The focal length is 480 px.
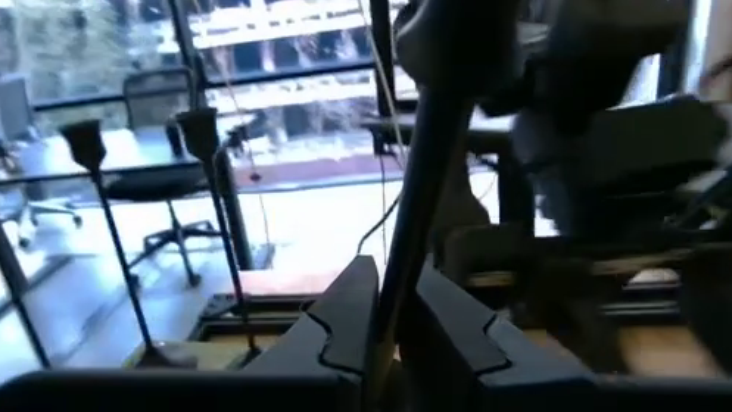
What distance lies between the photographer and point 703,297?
0.855 feet

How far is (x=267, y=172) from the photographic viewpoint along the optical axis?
3376 mm

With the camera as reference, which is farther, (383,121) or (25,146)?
(25,146)

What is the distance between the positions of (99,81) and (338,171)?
5.876 ft

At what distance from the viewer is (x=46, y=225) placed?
128.93 inches

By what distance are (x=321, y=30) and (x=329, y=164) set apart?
894mm

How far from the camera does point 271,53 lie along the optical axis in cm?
309.1

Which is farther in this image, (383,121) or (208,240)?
(208,240)

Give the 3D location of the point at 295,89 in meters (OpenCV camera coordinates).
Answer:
(-0.481, -0.789, 3.169)

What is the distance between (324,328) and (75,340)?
2.46 m

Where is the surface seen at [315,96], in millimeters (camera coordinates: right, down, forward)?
(-342, -740, 3180)

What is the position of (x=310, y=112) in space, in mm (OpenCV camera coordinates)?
(-387, -639, 3220)

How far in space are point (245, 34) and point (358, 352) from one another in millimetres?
3301

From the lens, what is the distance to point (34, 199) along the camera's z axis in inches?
132.39

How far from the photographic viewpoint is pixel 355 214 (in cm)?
290.3

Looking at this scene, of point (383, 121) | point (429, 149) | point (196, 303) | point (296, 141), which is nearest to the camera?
point (429, 149)

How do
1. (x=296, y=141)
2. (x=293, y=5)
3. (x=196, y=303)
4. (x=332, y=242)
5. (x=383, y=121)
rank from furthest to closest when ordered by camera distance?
(x=296, y=141) → (x=293, y=5) → (x=332, y=242) → (x=196, y=303) → (x=383, y=121)

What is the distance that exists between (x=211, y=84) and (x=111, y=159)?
4.719 ft

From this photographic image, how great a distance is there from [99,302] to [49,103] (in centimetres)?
181.0

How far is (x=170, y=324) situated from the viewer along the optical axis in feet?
6.92

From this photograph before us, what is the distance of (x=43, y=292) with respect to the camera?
8.126ft

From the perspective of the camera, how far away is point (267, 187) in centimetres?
338.0

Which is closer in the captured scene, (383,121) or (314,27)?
(383,121)
